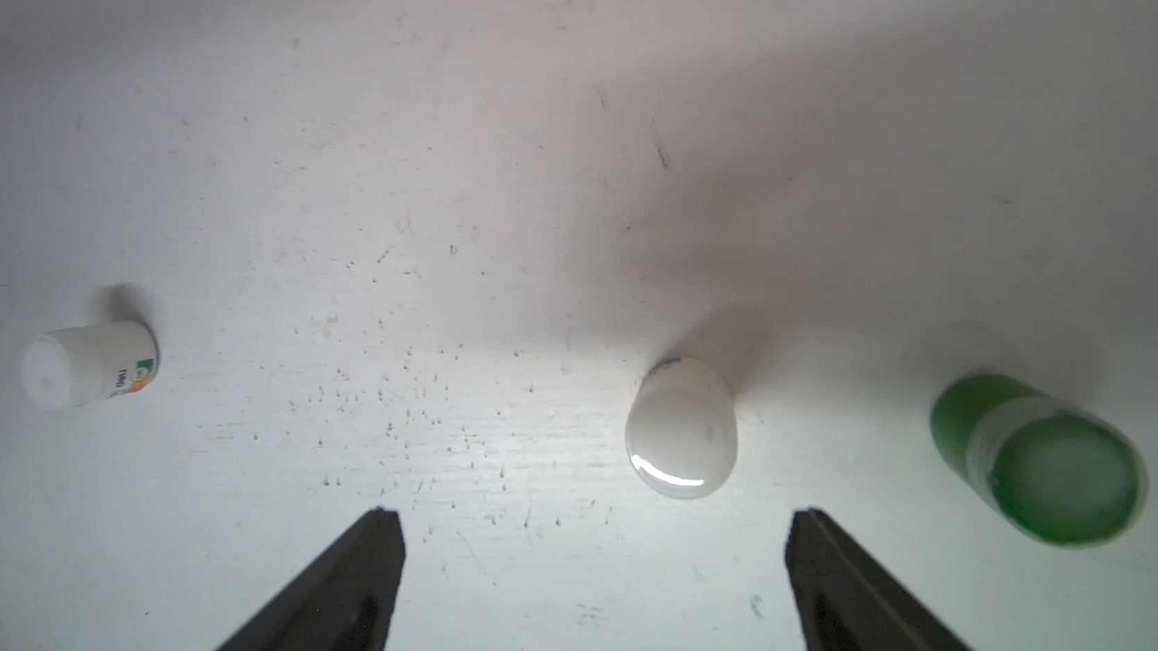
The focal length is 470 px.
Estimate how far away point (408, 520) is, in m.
0.20
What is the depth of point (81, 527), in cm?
25.1
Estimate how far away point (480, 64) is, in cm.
18.4
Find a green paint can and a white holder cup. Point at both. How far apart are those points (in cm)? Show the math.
Green paint can: at (1042, 460), depth ≈ 11.7 cm
White holder cup: at (82, 365), depth ≈ 20.4 cm
Offset across the image ≈ 33.6 cm
Depth offset = 20.4 − 11.7 = 8.7 cm
Straight-line distance = √(offset across the image² + depth offset²) = √(33.6² + 8.7²) = 34.7 cm
